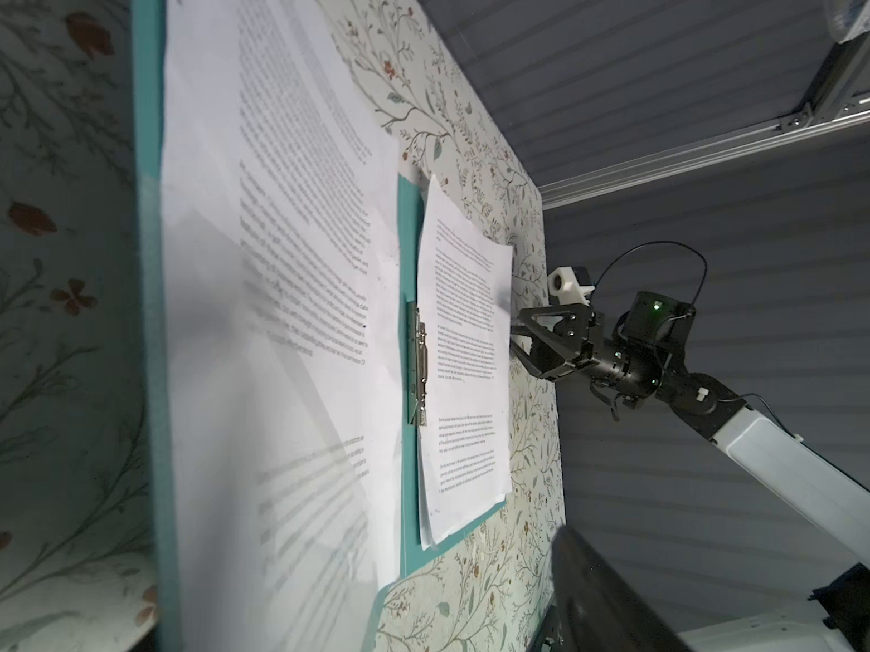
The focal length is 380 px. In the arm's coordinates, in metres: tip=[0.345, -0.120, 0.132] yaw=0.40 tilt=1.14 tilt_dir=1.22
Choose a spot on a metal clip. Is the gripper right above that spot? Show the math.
Metal clip: pixel (416, 351)
Spot straight below the gripper: (175, 508)
Error right in the picture: about 0.170 m
Error up in the picture: about 0.091 m
Picture right, in the arm's axes = (cos(yaw), sin(yaw)) = (cos(0.40), sin(0.40)) = (0.921, 0.389)
Picture up, in the arm's axes = (-sin(yaw), cos(yaw)) = (-0.389, 0.921)
Move = error right * picture right + error up * picture up = 0.170 * (0.921, 0.389) + 0.091 * (-0.389, 0.921) = (0.121, 0.150) m
New position = tip + move = (0.345, -0.120) + (0.121, 0.150) = (0.466, 0.030) m
Length of the move = sqrt(0.121^2 + 0.150^2) = 0.193 m
Lined up (within 0.02 m)? 0.193 >= 0.02, so no
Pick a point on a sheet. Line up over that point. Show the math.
Sheet: pixel (464, 265)
Spot straight below the gripper: (175, 508)
Error right in the picture: about 0.270 m
Error up in the picture: about 0.200 m
Picture right, in the arm's axes = (cos(yaw), sin(yaw)) = (cos(0.40), sin(0.40)) = (0.921, 0.389)
Picture up, in the arm's axes = (-sin(yaw), cos(yaw)) = (-0.389, 0.921)
Move = error right * picture right + error up * picture up = 0.270 * (0.921, 0.389) + 0.200 * (-0.389, 0.921) = (0.171, 0.289) m
New position = tip + move = (0.345, -0.120) + (0.171, 0.289) = (0.516, 0.169) m
Length of the move = sqrt(0.171^2 + 0.289^2) = 0.336 m
Lined up before moving (within 0.02 m)? 0.336 >= 0.02, so no
